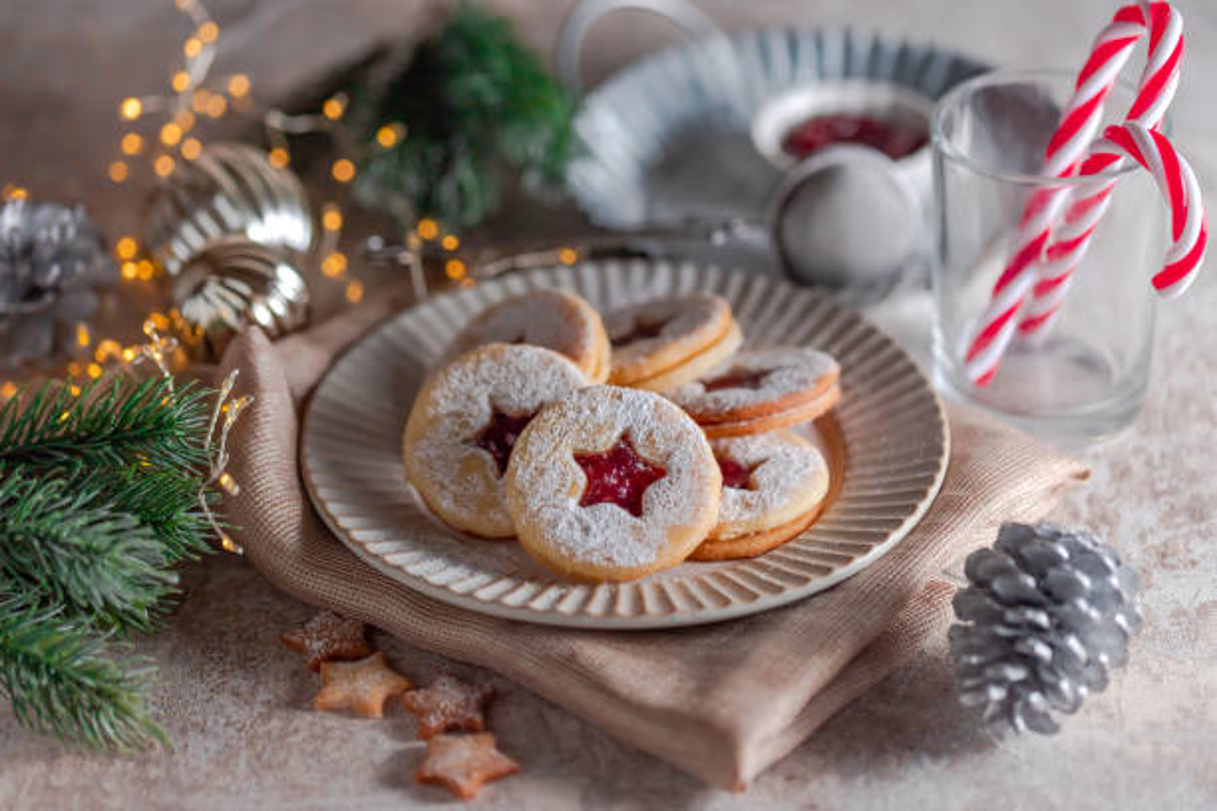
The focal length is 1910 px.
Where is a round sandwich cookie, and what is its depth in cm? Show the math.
Location: (613, 486)
Edges: (508, 493), (720, 476)
Size in pixels = √((720 - 508)² + (493 - 476)²) = 213 px
Actual size ≈ 6.2 cm
Distance = focal length · actual size / size in pixels = 1910 · 6.2 / 213 = 55.6 cm
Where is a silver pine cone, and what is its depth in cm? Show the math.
Location: (1041, 625)
Edges: (989, 728), (1086, 531)
Size in pixels = √((1086 - 989)² + (728 - 531)²) = 220 px
Actual size ≈ 5.8 cm
Distance = focal length · actual size / size in pixels = 1910 · 5.8 / 220 = 50.4 cm
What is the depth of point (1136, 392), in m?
0.624
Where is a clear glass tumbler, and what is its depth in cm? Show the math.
Location: (983, 239)
Edges: (991, 76), (1086, 442)
Size in pixels = √((1086 - 991)² + (442 - 76)²) = 378 px
Actual size ≈ 12.6 cm
Distance = focal length · actual size / size in pixels = 1910 · 12.6 / 378 = 63.7 cm
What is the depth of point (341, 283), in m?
0.724
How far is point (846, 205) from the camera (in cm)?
66.9
